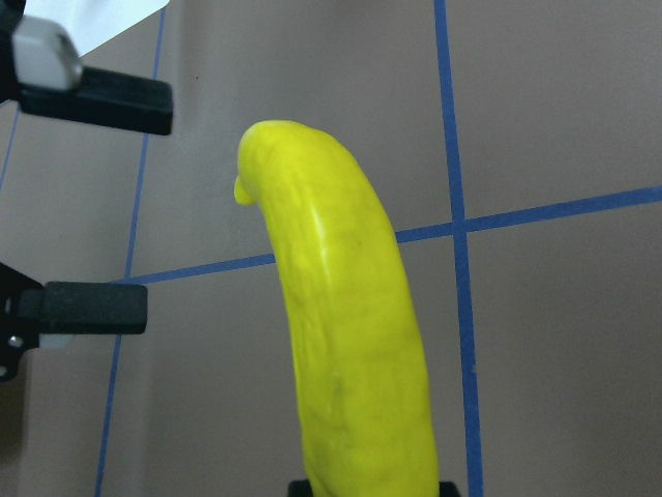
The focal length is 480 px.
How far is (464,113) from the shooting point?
0.380 m

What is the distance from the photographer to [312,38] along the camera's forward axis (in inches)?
19.47

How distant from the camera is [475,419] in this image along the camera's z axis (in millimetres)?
319

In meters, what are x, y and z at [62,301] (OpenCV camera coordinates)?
(-0.103, 0.021, 0.183)

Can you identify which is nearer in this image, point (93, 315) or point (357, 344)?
point (357, 344)

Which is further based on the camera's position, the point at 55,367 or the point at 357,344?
the point at 55,367

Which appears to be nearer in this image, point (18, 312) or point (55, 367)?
point (18, 312)

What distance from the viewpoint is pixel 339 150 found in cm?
11.9

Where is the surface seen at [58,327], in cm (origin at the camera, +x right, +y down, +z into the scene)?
(-10.3, 3.0, 17.9)

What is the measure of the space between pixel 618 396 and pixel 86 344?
0.553 metres

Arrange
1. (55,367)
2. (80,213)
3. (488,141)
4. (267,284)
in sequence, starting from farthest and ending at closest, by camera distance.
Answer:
(80,213), (55,367), (267,284), (488,141)

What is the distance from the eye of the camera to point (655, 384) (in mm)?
272

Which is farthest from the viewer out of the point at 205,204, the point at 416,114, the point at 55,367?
the point at 55,367

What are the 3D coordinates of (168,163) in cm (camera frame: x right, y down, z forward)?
(-19.8, -10.2, 57.8)

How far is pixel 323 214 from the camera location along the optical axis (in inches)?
4.05

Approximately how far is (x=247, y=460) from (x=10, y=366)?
0.271 metres

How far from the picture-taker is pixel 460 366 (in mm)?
333

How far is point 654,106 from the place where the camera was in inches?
12.10

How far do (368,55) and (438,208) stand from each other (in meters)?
0.175

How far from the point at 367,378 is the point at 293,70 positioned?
457 mm

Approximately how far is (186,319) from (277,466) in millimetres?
181

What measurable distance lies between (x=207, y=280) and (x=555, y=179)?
1.102 ft

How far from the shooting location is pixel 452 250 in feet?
1.172
